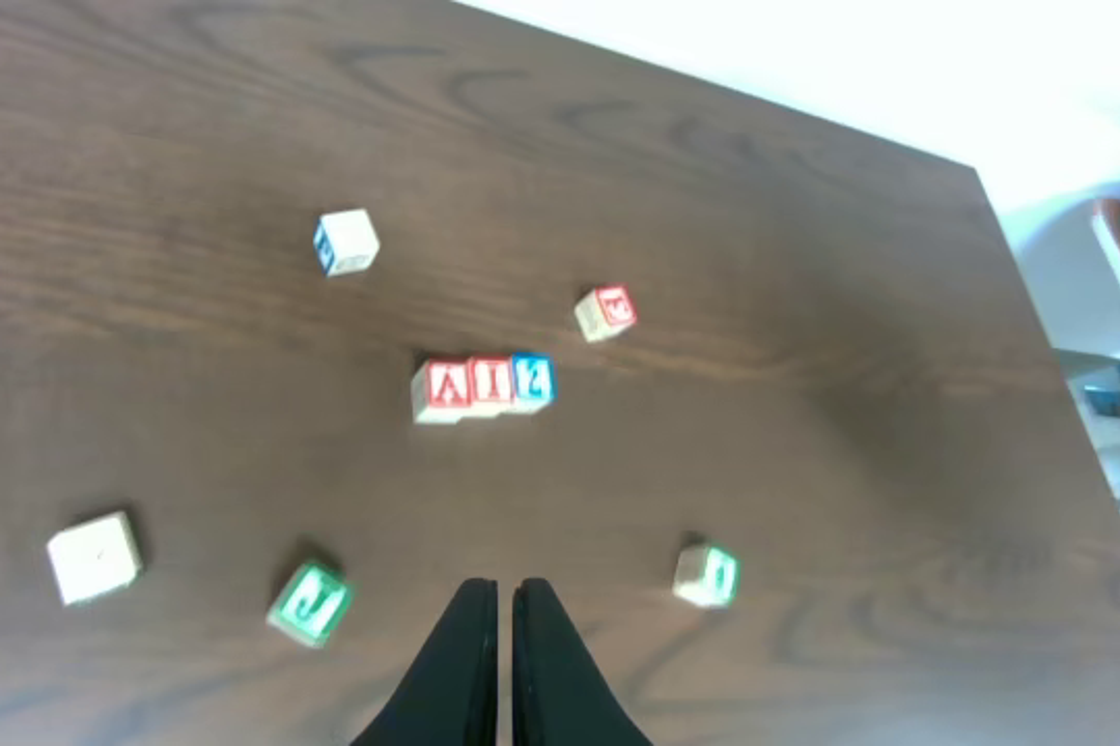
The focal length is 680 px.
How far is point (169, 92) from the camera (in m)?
0.442
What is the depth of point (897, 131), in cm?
82.5
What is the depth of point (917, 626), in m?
0.562
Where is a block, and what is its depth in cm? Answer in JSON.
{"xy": [92, 548], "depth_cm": 31.0}
